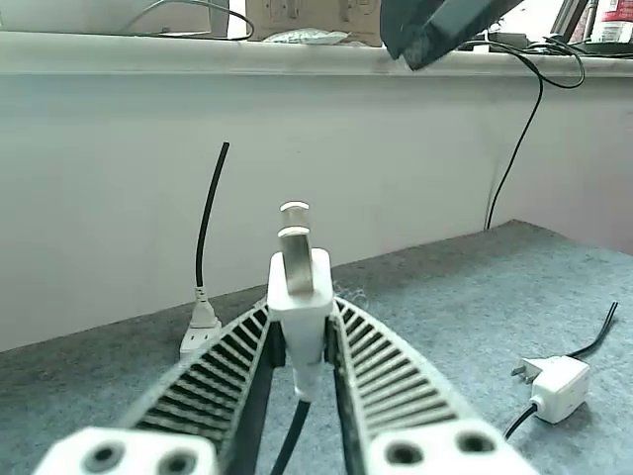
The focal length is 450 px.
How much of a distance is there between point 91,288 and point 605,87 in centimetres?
84.2

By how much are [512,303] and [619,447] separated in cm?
20.3

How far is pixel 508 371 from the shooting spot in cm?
36.5

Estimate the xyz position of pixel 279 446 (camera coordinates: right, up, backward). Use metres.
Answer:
(-0.024, -0.137, -0.293)

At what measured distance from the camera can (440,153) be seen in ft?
2.05

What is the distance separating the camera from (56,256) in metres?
0.41

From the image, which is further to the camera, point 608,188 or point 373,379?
point 608,188

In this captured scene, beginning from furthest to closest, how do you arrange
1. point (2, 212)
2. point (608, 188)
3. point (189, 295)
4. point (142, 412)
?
point (608, 188), point (189, 295), point (2, 212), point (142, 412)

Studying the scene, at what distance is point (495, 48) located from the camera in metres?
0.61

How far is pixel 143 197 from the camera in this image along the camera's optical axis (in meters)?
0.44

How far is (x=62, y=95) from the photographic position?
380 millimetres

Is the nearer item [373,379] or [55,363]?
[373,379]

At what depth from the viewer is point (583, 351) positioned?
39.0 centimetres

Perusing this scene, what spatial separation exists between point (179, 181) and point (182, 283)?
0.361ft

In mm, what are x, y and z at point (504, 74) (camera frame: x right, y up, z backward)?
(261, 226, -623)

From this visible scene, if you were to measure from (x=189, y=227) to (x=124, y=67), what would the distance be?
16.1cm

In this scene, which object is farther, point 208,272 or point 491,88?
point 491,88

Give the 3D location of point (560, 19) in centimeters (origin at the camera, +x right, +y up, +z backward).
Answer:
(52.4, 46.9, -96.1)

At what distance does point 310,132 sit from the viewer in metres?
0.51

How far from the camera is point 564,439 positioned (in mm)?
295

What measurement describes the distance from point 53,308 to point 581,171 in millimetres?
837

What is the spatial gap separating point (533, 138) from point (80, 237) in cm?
65.5

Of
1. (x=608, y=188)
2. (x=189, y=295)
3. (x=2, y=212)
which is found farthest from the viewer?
(x=608, y=188)
